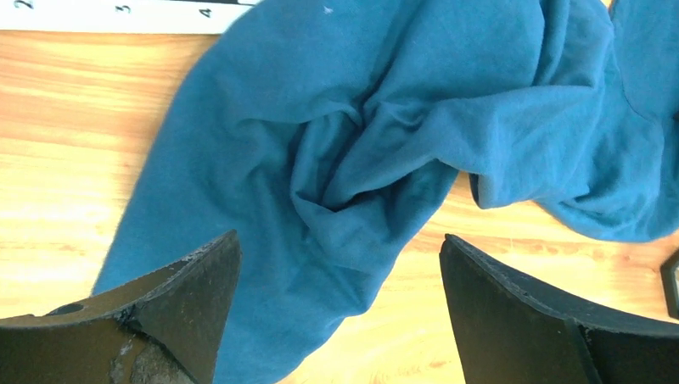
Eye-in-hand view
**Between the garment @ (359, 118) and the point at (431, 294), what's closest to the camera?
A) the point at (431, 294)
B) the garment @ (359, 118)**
B

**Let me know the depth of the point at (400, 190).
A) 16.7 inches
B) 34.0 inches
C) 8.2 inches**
C

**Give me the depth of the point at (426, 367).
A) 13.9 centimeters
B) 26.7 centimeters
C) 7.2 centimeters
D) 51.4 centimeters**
B

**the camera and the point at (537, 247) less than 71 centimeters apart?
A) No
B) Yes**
B

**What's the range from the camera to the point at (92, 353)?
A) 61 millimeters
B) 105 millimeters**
A

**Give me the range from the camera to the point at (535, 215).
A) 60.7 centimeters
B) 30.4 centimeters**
B

